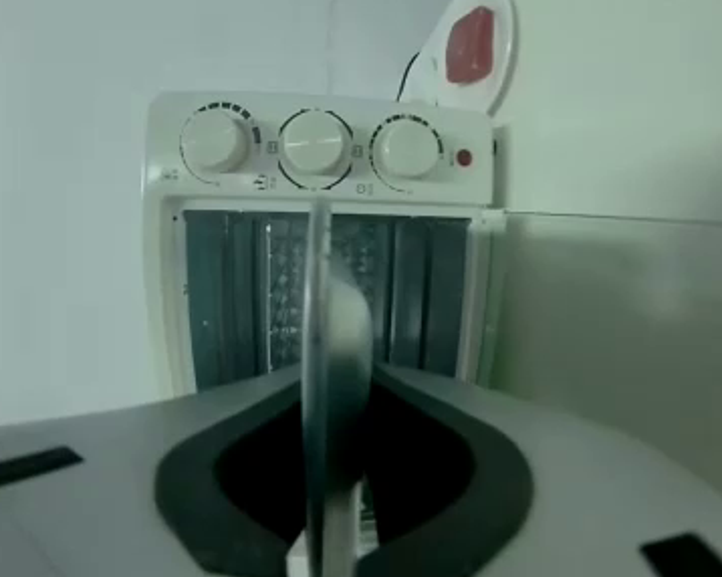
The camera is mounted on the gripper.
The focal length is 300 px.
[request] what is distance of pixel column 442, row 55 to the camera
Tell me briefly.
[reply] Pixel column 442, row 55 is at a depth of 284 mm.
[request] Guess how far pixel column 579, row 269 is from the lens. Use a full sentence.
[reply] The distance from the camera to pixel column 579, row 269 comes out to 162 mm.
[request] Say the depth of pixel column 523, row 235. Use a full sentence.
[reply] The range from the camera to pixel column 523, row 235 is 210 mm.
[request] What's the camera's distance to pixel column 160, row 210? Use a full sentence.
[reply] Seen from the camera, pixel column 160, row 210 lies at a depth of 173 mm.
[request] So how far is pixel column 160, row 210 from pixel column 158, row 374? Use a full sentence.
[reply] Taking depth into account, pixel column 160, row 210 and pixel column 158, row 374 are 118 mm apart.
